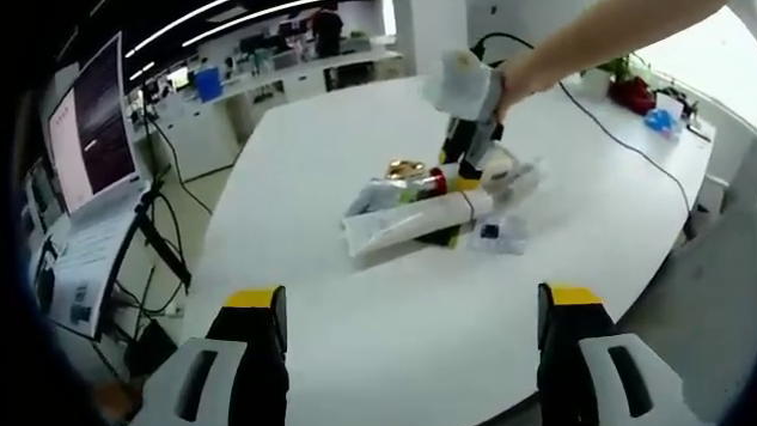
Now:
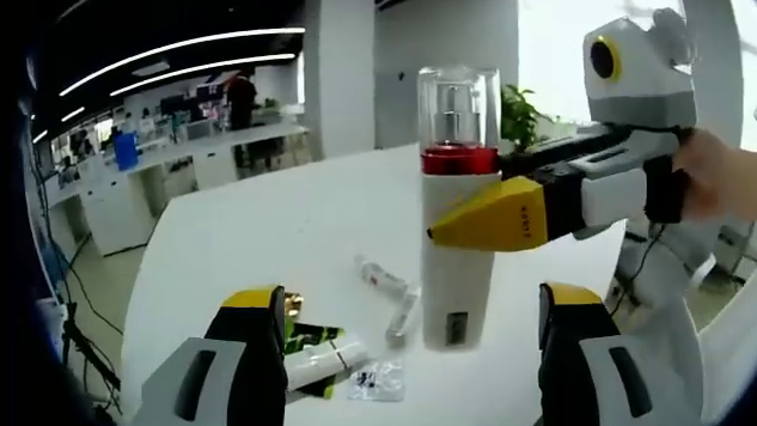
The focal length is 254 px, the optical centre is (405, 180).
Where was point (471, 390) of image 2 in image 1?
[584, 254]
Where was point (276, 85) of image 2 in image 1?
[362, 19]
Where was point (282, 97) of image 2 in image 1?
[369, 30]
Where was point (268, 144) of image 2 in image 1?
[359, 70]
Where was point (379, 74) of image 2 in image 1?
[471, 6]
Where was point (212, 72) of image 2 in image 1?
[292, 11]
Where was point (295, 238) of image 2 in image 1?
[411, 125]
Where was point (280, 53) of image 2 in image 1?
out of view
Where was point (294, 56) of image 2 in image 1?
out of view
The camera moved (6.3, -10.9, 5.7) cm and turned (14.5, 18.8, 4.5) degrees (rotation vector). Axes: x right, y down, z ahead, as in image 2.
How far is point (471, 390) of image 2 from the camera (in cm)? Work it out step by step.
In image 1: (584, 254)
Lens distortion: too large to triangulate
Depth by eye ≈ 21.7 cm
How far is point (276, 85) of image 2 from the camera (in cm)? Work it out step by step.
In image 1: (362, 19)
Lens distortion: too large to triangulate
Depth by eye ≈ 490.4 cm
